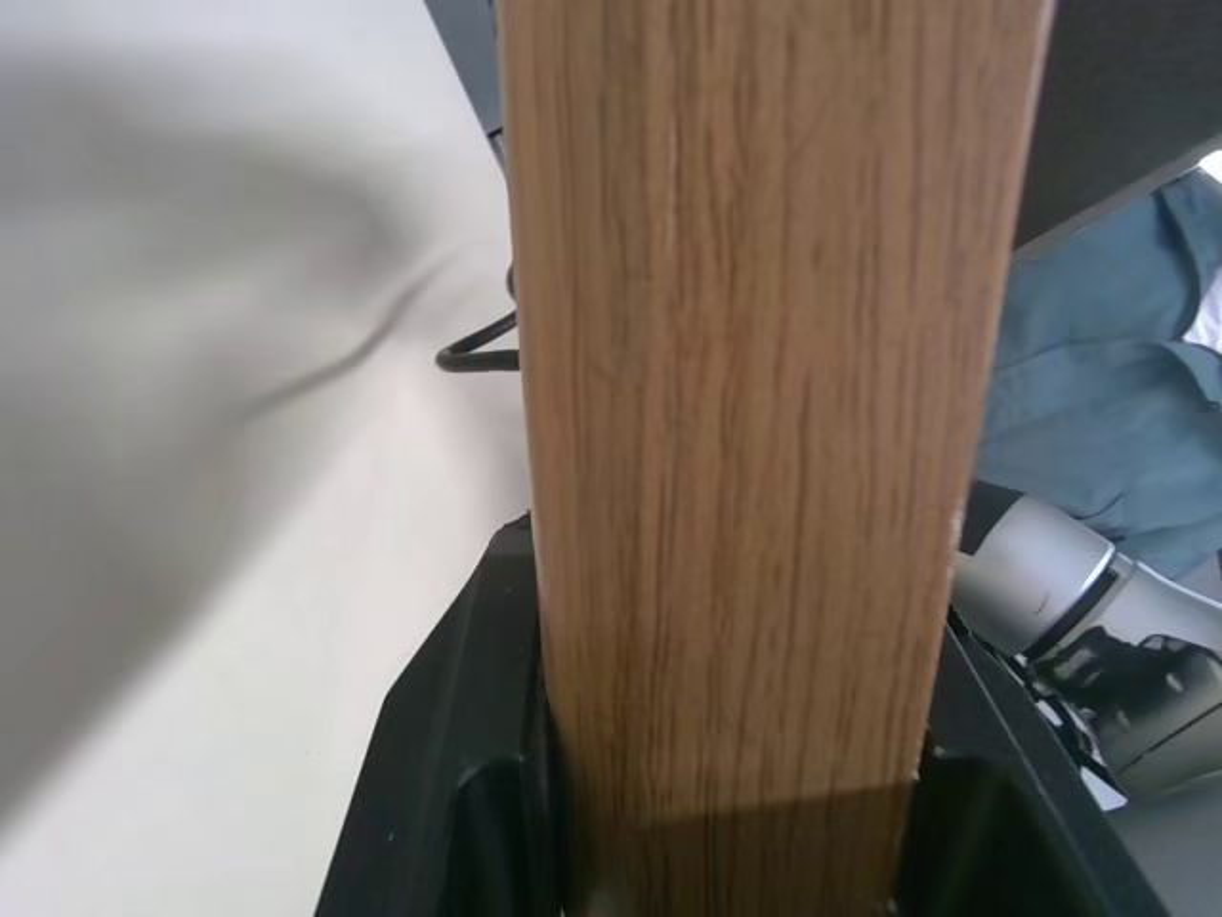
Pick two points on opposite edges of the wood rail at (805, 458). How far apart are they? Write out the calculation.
True size: about 3.4 cm
Edges: (529, 458), (972, 458)
Size in pixels = 972 - 529 = 443 px
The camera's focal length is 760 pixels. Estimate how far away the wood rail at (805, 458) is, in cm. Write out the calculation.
Distance = focal length * true size / size in pixels = 760 * 3.4 / 443 = 5.8 cm
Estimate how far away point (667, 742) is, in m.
0.060
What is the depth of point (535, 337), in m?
0.058
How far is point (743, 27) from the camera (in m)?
0.051
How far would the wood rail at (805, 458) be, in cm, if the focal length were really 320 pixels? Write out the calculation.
Distance = focal length * true size / size in pixels = 320 * 3.4 / 443 = 2.5 cm
